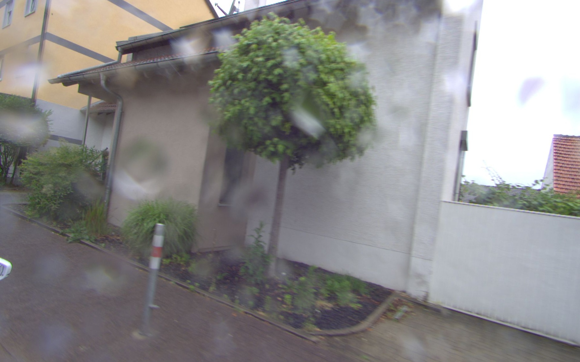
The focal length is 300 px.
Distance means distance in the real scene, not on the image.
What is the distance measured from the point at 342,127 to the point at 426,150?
1819mm

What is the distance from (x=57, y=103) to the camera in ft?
41.2

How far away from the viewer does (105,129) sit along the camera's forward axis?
13.7 meters

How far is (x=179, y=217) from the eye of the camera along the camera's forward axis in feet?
17.0

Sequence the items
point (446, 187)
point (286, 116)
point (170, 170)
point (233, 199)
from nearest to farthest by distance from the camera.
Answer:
point (286, 116) → point (446, 187) → point (170, 170) → point (233, 199)

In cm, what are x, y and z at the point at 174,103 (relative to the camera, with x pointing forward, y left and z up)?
(633, 249, 175)

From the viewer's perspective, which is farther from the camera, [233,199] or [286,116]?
[233,199]

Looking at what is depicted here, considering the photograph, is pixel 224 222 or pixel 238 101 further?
pixel 224 222

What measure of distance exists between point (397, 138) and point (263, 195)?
3.08 meters

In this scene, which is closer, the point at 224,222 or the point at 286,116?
the point at 286,116

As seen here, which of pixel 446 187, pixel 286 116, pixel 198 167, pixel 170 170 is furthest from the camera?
pixel 170 170

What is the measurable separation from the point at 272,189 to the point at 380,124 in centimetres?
266

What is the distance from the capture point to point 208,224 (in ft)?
19.5

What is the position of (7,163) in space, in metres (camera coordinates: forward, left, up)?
(11.22, 10.69, 0.91)

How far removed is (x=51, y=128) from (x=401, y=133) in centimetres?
1409

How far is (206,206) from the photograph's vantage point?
5.83m

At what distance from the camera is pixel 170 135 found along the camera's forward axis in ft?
20.6

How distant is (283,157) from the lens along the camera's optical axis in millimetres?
4001

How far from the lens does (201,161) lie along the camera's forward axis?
575 centimetres

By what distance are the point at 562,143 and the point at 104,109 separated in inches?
1027

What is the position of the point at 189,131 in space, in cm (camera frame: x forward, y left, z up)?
(601, 206, 112)

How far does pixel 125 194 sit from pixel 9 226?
208cm

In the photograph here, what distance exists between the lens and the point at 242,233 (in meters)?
6.83
